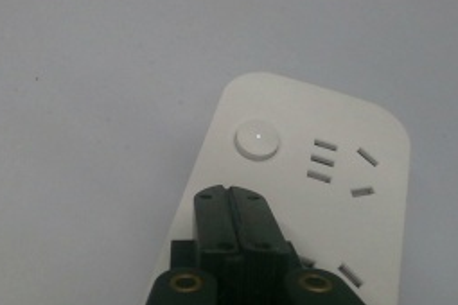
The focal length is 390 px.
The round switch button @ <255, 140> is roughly 1.4 cm across.
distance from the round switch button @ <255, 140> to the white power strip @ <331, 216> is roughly 3.3 cm
